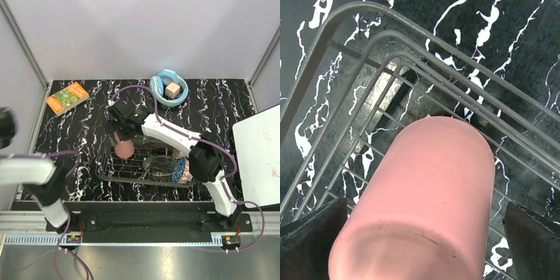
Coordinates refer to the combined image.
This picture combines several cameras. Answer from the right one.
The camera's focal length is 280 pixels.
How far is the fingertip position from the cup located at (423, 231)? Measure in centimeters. 5.6
